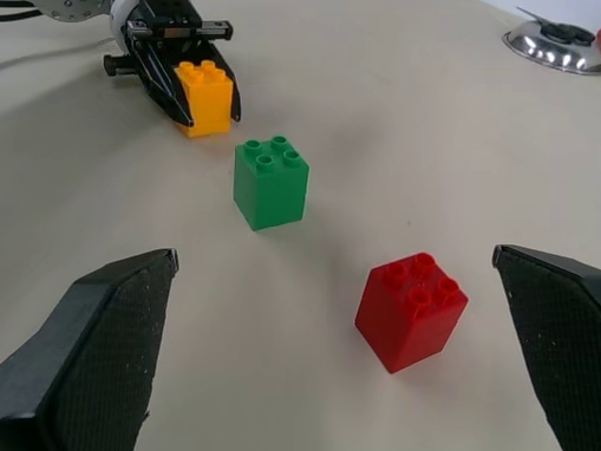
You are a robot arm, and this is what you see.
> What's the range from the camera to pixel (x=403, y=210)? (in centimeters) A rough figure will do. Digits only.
30
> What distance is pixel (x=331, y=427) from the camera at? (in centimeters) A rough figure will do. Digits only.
19
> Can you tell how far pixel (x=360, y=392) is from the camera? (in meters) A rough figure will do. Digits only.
0.20
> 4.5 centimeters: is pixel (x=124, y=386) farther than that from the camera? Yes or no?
yes
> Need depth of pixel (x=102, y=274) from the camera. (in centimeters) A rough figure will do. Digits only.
8
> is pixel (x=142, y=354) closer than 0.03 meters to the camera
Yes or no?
no
